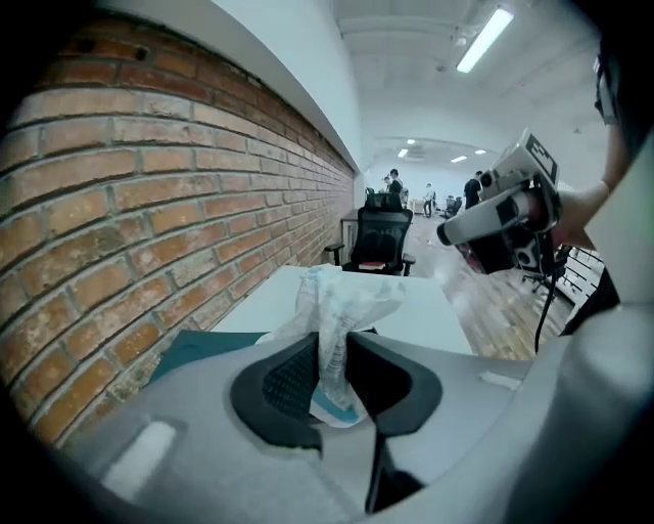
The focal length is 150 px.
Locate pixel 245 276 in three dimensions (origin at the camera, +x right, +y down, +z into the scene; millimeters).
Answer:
(-260, 55, 444)

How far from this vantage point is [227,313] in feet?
1.228

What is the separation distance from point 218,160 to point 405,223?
1.355 meters

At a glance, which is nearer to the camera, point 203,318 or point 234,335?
point 234,335

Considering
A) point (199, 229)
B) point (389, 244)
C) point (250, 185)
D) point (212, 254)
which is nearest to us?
point (199, 229)

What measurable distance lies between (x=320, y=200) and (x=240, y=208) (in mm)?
730

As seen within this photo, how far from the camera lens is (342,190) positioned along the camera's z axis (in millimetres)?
1777

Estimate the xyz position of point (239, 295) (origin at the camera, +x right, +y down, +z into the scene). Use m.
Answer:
(-0.269, 0.108, 0.419)

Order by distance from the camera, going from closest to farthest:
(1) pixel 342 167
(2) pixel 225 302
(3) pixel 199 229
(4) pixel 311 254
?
(3) pixel 199 229, (2) pixel 225 302, (4) pixel 311 254, (1) pixel 342 167

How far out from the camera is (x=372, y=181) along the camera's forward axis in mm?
3998

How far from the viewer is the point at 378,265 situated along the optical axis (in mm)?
1250

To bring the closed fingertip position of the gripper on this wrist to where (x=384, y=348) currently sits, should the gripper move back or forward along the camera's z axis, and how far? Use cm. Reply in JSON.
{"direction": "back", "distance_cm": 3.0}

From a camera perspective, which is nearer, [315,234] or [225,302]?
[225,302]

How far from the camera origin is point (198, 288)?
291mm

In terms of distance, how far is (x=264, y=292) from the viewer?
0.480 meters

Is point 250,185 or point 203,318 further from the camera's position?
point 250,185

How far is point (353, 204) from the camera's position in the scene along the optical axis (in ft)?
8.814

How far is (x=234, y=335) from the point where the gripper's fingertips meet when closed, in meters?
0.233

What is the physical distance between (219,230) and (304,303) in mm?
360

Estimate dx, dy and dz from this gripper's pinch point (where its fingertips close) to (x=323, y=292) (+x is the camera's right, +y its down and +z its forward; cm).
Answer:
(-1.2, -2.9, 0.0)

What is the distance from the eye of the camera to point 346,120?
1.058 meters

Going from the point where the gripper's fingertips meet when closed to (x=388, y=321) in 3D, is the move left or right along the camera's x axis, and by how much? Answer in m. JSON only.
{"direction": "right", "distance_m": 0.141}

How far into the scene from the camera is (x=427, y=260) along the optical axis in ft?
8.049

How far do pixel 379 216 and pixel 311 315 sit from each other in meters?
1.416

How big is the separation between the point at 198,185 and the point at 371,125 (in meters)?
2.986

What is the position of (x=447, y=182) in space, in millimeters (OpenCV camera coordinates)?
(3384, -2203, 3518)

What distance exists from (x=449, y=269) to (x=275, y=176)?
9.048ft
